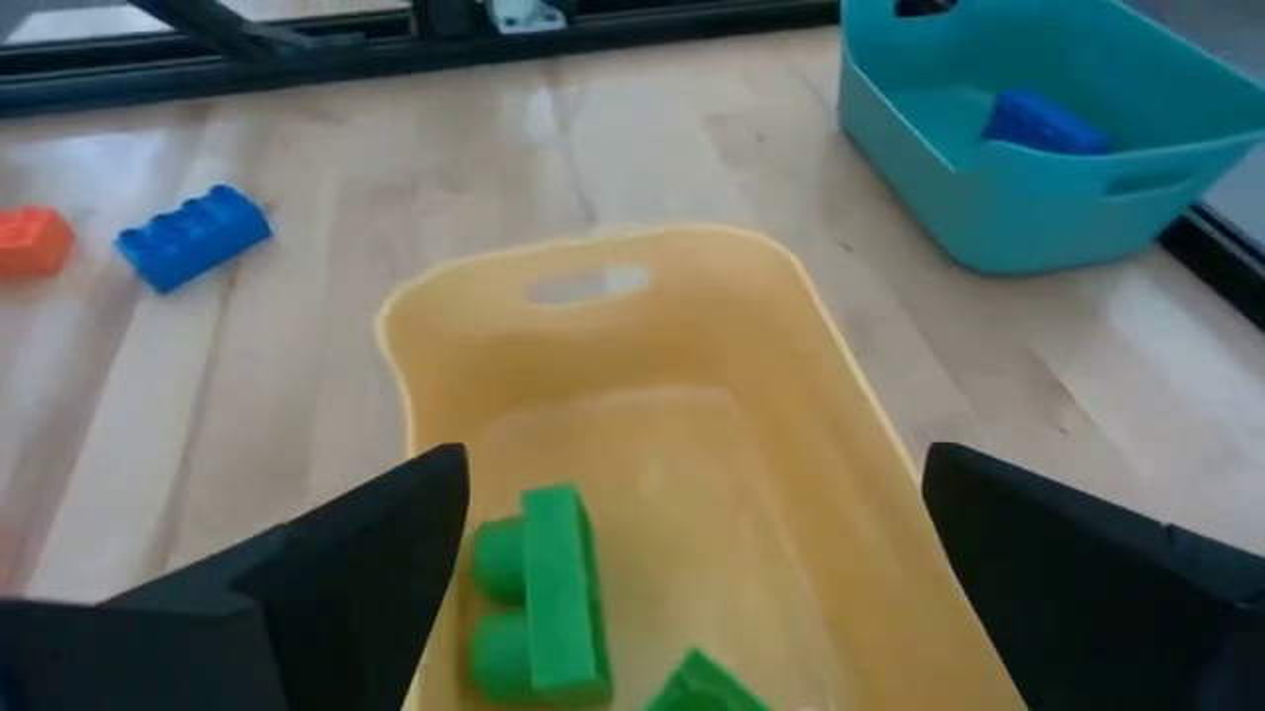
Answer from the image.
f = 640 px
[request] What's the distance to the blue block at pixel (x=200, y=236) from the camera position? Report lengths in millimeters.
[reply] 316 millimeters.
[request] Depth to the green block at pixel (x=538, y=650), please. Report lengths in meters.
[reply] 0.17 meters.
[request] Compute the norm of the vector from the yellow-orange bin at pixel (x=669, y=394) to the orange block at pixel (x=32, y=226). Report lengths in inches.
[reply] 13 inches.
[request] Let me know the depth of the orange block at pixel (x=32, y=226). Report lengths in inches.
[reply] 13 inches.
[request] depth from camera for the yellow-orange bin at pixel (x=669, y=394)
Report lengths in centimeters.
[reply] 26 centimeters.
